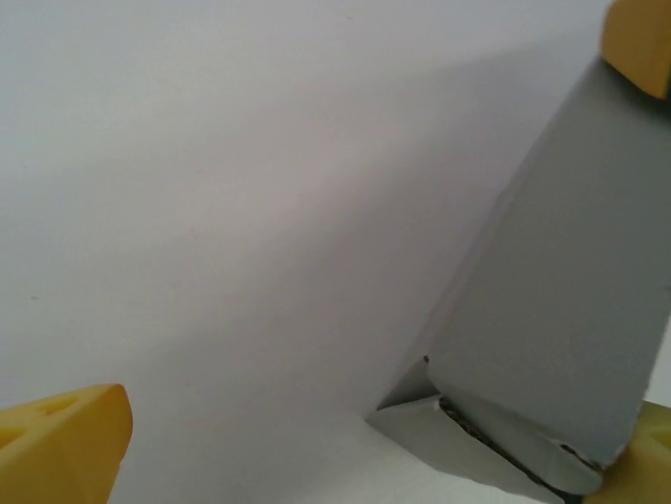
Quick one: depth of the point at (x=572, y=480), in millimeters? Tell me briefly.
It's 76 mm away.
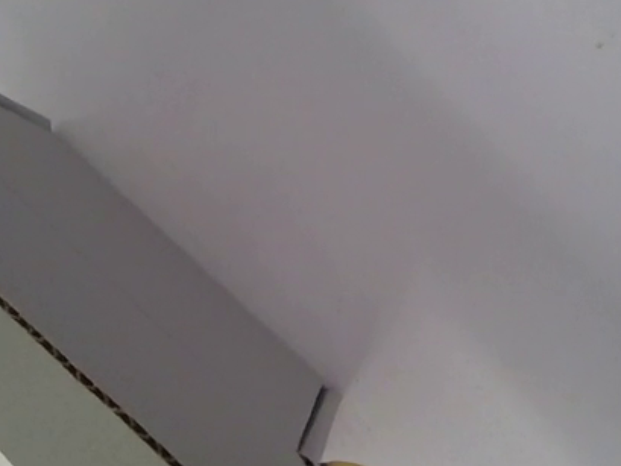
Quick one: depth of the point at (x=571, y=366), in millimeters? Tell me briefly.
It's 205 mm away.
